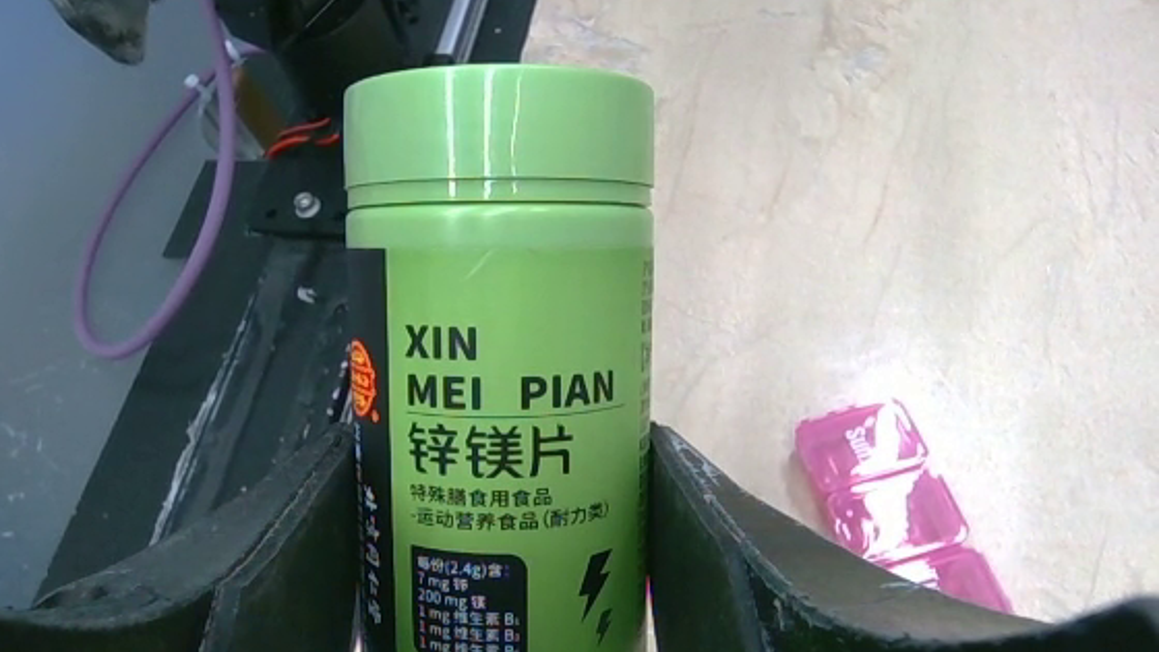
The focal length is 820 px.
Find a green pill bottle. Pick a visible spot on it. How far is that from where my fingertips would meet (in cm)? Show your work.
Where the fingertips would meet: at (505, 444), depth: about 14.9 cm
Green pill bottle: at (499, 183), depth: about 11.0 cm
Forward = object depth - fingertip depth = 11.0 - 14.9 = -3.9 cm
Right of the fingertips: about 0.0 cm
Down from the fingertips: about -4.0 cm
Distance = sqrt(forward^2 + right^2 + down^2) = sqrt((-3.9)^2 + 0.0^2 + (-4.0)^2) = 5.6 cm
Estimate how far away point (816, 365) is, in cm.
32.7
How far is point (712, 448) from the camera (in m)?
0.321
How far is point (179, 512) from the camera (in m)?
0.355
